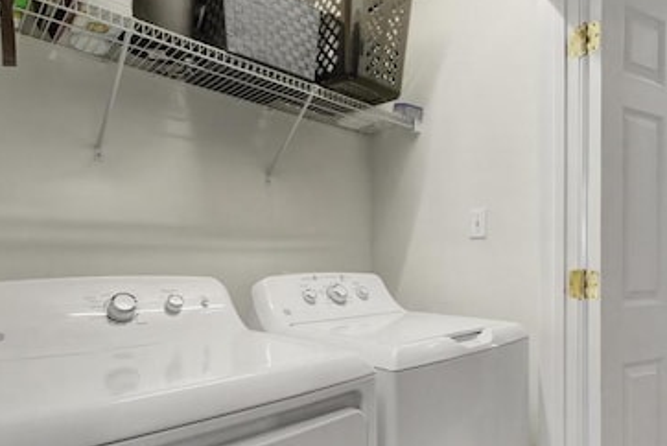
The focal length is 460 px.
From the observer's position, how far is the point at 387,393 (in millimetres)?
969

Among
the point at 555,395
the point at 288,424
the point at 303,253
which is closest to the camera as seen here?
the point at 288,424

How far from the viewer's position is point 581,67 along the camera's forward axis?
1442 millimetres

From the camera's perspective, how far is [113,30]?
1.21m

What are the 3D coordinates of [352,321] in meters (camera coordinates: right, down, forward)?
(0.07, 0.33, 1.49)

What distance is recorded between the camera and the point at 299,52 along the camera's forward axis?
1.47 metres

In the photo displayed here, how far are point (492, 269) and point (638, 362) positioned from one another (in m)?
0.54

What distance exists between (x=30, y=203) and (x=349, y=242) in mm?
1205

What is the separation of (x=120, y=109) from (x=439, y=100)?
121 cm

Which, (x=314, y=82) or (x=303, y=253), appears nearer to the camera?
(x=314, y=82)

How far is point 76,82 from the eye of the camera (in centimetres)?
141

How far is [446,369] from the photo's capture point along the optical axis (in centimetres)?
107

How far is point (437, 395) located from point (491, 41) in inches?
53.7

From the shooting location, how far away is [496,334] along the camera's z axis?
1.25 meters

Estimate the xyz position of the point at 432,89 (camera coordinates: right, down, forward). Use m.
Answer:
(0.42, -0.55, 2.00)

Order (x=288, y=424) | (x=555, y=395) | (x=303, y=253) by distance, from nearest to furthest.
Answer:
(x=288, y=424) → (x=555, y=395) → (x=303, y=253)

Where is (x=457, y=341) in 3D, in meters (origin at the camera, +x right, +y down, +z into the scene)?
(0.32, 0.30, 1.13)

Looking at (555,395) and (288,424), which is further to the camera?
(555,395)

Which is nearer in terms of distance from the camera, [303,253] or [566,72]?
[566,72]

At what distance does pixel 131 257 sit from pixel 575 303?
1397mm

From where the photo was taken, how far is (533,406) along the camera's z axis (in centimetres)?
152

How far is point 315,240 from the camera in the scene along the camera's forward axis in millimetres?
1939

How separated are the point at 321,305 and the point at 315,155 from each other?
0.72 m
